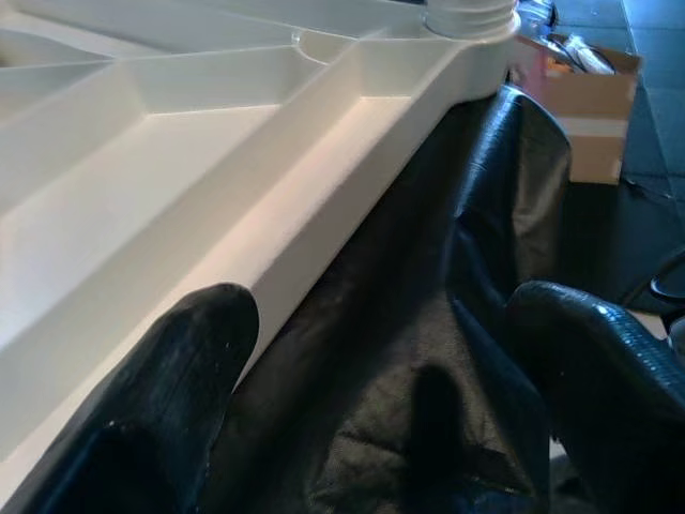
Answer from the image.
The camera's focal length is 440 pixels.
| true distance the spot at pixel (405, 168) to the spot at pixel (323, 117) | 4.5 cm |
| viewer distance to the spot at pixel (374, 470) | 12.7 cm |
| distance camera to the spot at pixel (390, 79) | 22.2 cm |
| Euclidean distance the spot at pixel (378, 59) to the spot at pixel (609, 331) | 18.5 cm |
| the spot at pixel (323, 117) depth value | 19.9 cm |
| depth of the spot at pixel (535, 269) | 21.3 cm |
